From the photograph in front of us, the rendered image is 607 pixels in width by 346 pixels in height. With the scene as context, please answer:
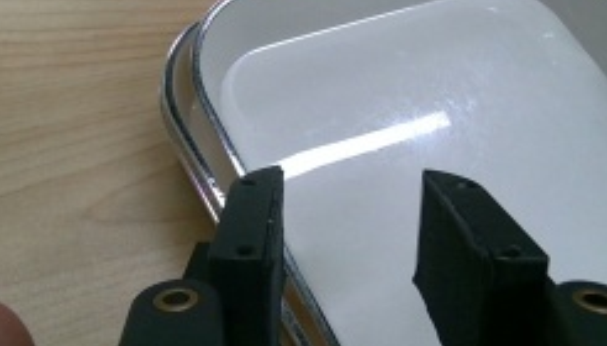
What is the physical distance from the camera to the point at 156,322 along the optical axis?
62 mm

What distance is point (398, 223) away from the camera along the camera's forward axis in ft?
0.50

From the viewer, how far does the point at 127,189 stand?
137 mm

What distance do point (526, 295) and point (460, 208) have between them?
18 mm

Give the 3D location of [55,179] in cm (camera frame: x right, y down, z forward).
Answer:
(-6.1, 0.2, 13.2)

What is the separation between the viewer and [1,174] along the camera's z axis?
128 mm

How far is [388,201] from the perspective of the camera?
156 millimetres

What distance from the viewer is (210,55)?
0.473 feet

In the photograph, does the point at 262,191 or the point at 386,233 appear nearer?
the point at 262,191

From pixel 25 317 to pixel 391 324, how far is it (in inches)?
3.26

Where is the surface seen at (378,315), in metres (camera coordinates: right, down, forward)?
(0.019, 0.035, 0.131)

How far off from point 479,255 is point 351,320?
2.39 inches

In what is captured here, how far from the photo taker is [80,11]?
16.2 centimetres

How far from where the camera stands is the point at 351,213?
0.487ft

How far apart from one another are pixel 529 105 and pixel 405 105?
47 mm

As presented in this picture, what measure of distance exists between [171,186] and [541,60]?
0.14 m

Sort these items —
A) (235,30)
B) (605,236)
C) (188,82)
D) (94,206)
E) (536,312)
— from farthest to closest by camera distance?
(605,236) → (235,30) → (94,206) → (188,82) → (536,312)

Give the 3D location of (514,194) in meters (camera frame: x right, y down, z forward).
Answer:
(0.068, 0.007, 0.173)

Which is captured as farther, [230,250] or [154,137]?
[154,137]

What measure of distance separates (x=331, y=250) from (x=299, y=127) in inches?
1.64

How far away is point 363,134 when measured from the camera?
0.17 m

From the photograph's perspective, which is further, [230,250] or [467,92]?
[467,92]

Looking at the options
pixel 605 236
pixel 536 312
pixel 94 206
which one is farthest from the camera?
pixel 605 236
